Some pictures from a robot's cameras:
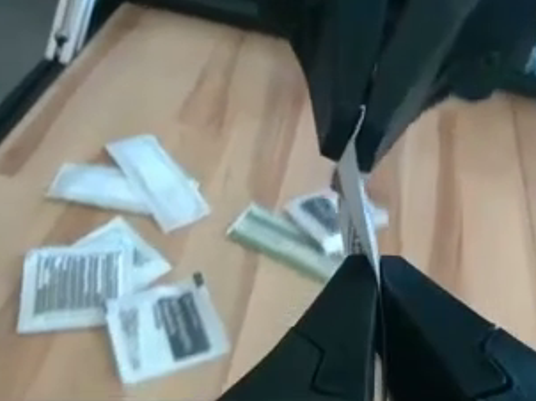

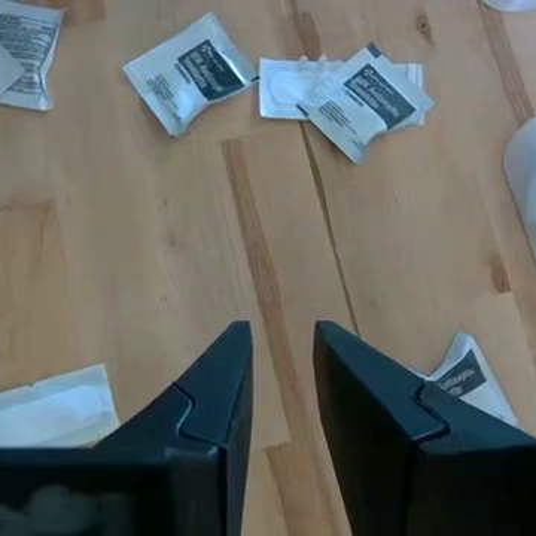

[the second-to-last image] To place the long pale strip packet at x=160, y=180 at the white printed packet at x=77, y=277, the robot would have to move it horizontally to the left in the image.
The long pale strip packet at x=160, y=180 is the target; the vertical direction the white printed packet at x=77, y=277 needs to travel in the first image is up.
